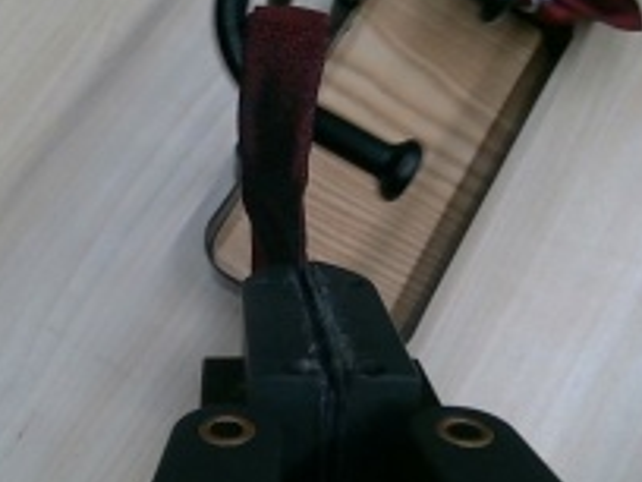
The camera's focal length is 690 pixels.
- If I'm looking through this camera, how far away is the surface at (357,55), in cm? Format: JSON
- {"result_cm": 34.9}
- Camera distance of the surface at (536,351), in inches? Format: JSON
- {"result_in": 13.0}
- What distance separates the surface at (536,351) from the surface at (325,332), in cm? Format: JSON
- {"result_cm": 25.6}
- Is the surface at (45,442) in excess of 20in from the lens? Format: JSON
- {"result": false}
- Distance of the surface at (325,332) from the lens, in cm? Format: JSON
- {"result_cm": 9.7}
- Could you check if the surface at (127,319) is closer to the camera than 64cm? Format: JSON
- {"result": true}
